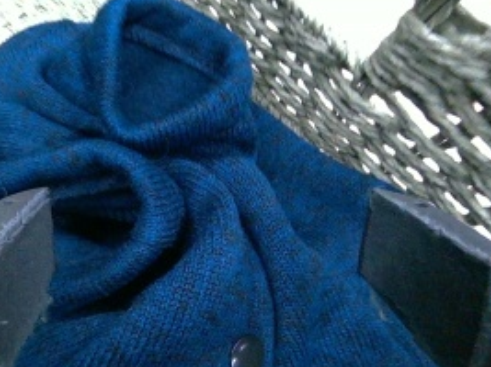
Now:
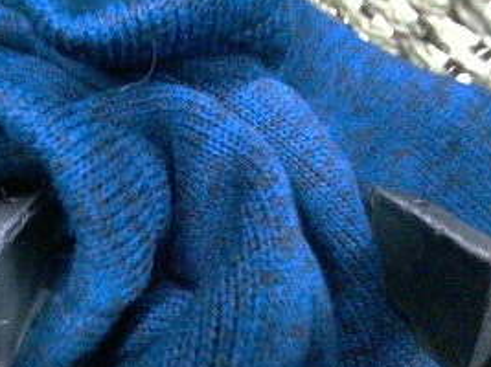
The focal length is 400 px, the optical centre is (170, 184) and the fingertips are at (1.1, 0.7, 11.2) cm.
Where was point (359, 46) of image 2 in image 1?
[312, 152]
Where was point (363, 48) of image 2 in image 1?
[314, 154]
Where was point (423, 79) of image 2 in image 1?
[352, 175]
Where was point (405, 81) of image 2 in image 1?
[341, 175]
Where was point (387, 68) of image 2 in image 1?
[329, 167]
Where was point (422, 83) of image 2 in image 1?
[351, 177]
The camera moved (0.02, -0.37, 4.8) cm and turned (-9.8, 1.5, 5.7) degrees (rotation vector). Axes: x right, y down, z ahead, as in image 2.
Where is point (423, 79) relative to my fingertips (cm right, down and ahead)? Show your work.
Match in image 1: (352, 175)
Lens distortion: small
With the camera's turn undone = (352, 175) rotated by (9.8, -1.5, -5.7) degrees = (338, 88)
Disparity in x = 338 - 423 = -85 px
Pixels from centre = 338 - 170 = 168 px
Depth = (focal length × move right - pixels from centre × move ahead) / disparity = (400 × 0.02 - 168 × 4.8) / (-85) = (8 - 806.4) / (-85) = -798.4 / (-85) = 9.4 cm
Right of the camera = (x - centre x) × depth / focal length = (423 - 170) × 9.4 / 400 = 5.9 cm
Down from the camera = (y - centre y) × depth / focal length = (79 - 184) × 9.4 / 400 = -2.5 cm
Offset = (right, down, depth) - fingertips = (5.9, -2.5, 9.4) - (1.1, 0.7, 11.2) = (4.8, -3.2, -1.8) cm
Would the fingertips close on that exact spot? no
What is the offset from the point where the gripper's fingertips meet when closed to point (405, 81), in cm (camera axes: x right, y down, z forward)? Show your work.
Match in image 1: (341, 175)
Lens distortion: small
With the camera's turn undone = (341, 175) rotated by (9.8, -1.5, -5.7) degrees = (327, 89)
Disparity in x = 327 - 405 = -78 px
Pixels from centre = 327 - 170 = 157 px
Depth = (focal length × move right - pixels from centre × move ahead) / disparity = (400 × 0.02 - 157 × 4.8) / (-78) = (8 - 753.6) / (-78) = -745.6 / (-78) = 9.6 cm
Right of the camera = (x - centre x) × depth / focal length = (405 - 170) × 9.6 / 400 = 5.6 cm
Down from the camera = (y - centre y) × depth / focal length = (81 - 184) × 9.6 / 400 = -2.5 cm
Offset = (right, down, depth) - fingertips = (5.6, -2.5, 9.6) - (1.1, 0.7, 11.2) = (4.5, -3.2, -1.6) cm
Would the fingertips close on that exact spot? no
